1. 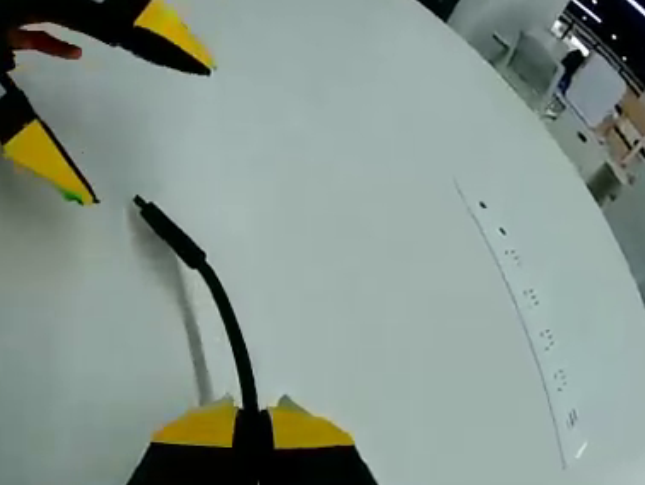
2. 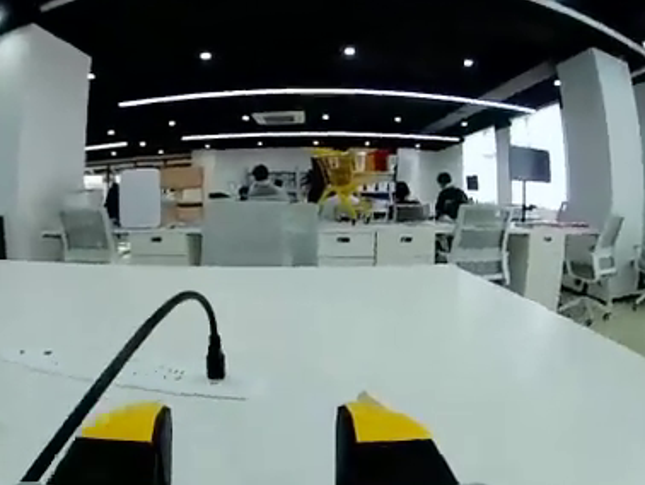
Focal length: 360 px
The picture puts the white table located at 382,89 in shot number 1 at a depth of 38.9 cm.
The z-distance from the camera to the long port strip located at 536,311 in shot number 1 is 29.4 cm.
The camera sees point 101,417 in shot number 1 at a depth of 11.5 cm.
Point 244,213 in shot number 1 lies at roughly 20.5 cm from the camera.
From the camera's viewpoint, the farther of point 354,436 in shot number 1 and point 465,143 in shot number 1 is point 465,143 in shot number 1.
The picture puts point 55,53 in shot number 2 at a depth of 220.2 cm.
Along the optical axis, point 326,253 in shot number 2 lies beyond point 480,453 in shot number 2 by 200.6 cm.
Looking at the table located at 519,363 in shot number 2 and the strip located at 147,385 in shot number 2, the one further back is the table.
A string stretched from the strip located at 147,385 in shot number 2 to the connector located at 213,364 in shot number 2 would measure 6.4 cm.
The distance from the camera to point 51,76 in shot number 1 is 19.5 cm.
